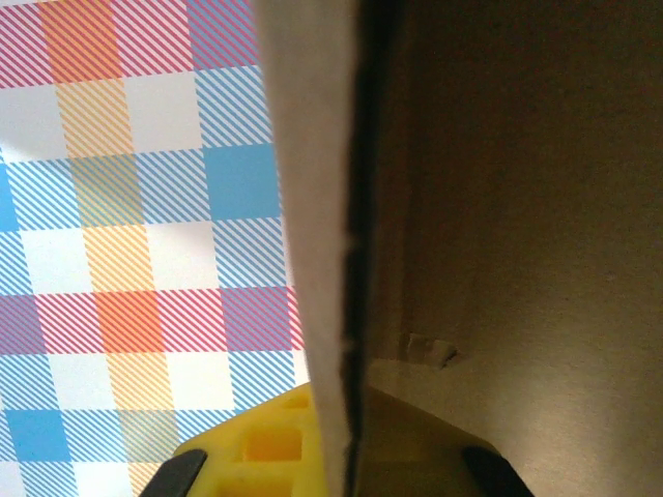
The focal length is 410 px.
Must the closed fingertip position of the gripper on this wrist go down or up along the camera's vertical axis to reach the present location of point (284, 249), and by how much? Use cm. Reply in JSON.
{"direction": "up", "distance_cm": 3.6}

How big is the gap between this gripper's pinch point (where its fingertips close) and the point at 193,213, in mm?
450

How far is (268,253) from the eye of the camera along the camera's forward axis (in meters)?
0.504

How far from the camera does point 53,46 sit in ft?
1.555

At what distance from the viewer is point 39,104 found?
491 mm

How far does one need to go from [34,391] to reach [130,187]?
13.43 inches

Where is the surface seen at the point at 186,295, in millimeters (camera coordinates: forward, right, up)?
(526, -181, -59)

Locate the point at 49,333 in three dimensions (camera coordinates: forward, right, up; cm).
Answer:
(55.8, -38.4, -11.6)

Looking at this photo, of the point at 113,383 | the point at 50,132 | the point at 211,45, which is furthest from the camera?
the point at 113,383

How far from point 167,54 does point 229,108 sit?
0.093 metres

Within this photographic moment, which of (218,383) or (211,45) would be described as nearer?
(211,45)

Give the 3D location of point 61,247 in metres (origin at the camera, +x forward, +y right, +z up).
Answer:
(0.529, -0.347, 0.003)

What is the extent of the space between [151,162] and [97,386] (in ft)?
1.075

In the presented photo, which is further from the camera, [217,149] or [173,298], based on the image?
[173,298]

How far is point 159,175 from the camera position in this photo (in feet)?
1.630

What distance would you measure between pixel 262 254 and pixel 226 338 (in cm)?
12.5

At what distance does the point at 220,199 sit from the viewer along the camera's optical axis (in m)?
0.496

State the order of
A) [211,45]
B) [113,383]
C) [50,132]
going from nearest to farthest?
[211,45] < [50,132] < [113,383]

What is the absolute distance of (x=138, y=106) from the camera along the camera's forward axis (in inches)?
18.94

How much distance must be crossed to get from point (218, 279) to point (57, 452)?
15.03 inches

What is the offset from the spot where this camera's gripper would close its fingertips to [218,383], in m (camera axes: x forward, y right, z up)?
(0.456, -0.148, -0.146)

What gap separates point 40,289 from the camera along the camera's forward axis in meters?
0.545

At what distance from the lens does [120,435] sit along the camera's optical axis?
58.2 centimetres

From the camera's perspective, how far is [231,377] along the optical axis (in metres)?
0.545

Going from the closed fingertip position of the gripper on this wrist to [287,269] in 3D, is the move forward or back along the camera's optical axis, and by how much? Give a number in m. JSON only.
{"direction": "forward", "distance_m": 0.412}

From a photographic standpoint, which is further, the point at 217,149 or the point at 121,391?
the point at 121,391

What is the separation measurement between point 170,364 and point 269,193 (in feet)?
0.897
